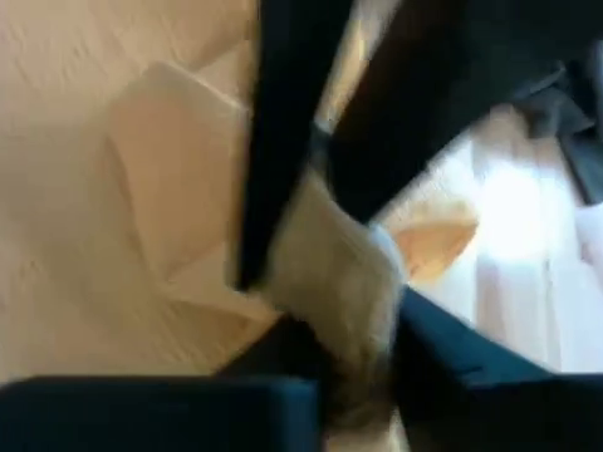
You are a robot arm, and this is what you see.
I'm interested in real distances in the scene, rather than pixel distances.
> Please give distance of point (163, 182) from point (388, 382).
15.4 centimeters
> In this image, which is closer: point (150, 108) or point (587, 325)?
point (150, 108)
> What depth would a depth sensor at the camera report for point (315, 181)?
6.4 centimeters
> From the camera's point of view, how much farther is point (489, 152) than point (163, 182)?
17.1 centimeters
> Estimate the real-world distance between point (500, 299) and point (150, 108).
28.4 centimeters
